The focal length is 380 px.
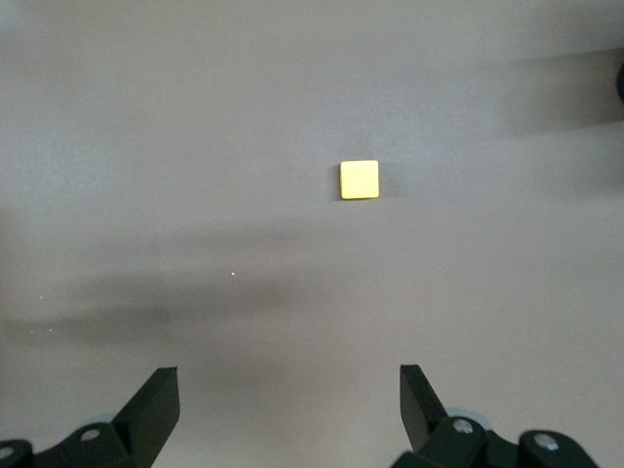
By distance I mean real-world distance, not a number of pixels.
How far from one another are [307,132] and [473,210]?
26.7 cm

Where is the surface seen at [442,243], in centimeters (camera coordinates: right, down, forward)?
(18.9, 1.1, 55.8)

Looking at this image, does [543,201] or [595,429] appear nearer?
[543,201]

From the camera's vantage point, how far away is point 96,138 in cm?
55.9

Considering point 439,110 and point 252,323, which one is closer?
point 439,110

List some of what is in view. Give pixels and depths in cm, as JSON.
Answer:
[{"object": "block", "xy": [358, 180], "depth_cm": 50.3}]

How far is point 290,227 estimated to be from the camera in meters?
0.566

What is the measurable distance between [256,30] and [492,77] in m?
0.337

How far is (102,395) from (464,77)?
0.747 m

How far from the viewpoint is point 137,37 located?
1.762ft

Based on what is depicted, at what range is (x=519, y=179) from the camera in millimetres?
540

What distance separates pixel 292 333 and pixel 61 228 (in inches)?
15.54

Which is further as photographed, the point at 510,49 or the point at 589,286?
the point at 589,286

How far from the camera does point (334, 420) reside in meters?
0.605

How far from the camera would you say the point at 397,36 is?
20.52 inches

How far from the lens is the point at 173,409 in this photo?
0.149 metres

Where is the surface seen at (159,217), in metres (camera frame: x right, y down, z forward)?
(-0.236, -0.027, 0.572)

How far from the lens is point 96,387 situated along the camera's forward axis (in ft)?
2.021
